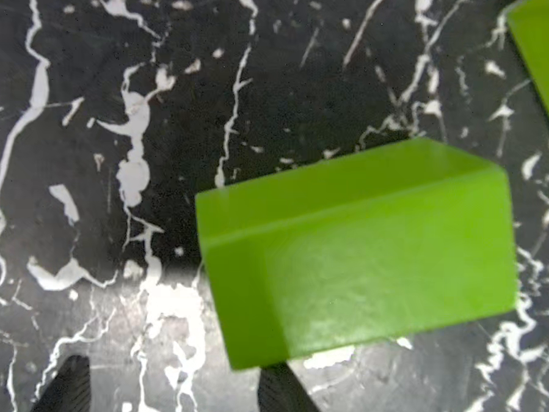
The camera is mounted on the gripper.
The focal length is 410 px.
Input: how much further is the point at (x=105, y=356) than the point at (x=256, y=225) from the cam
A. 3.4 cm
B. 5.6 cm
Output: A
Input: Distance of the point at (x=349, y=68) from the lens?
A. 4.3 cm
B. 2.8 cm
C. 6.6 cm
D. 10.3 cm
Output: D
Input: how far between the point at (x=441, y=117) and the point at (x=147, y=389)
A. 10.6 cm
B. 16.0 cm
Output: A
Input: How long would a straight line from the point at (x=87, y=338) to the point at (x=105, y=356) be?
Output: 0.7 cm
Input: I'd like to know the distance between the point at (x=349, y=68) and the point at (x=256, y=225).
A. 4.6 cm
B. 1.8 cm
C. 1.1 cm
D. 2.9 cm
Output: A
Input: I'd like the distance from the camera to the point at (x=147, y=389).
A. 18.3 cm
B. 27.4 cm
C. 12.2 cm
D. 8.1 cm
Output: C
